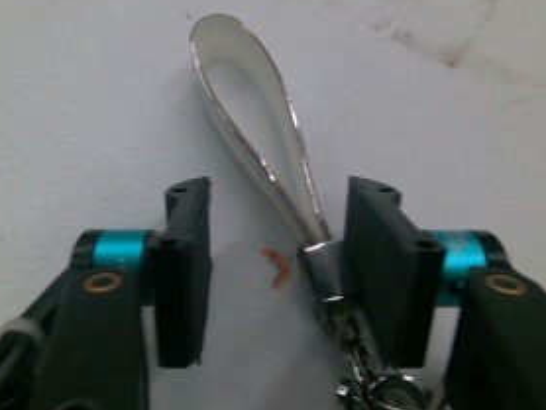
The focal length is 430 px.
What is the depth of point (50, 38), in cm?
14.4
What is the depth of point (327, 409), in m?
0.097
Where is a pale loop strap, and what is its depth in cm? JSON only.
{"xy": [222, 42], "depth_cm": 13.9}
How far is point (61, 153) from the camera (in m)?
0.125
